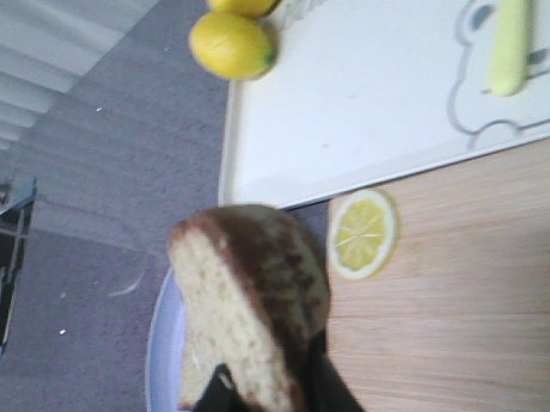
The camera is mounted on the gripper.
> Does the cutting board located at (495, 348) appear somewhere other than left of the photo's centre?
Yes.
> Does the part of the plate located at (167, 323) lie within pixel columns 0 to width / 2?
Yes.
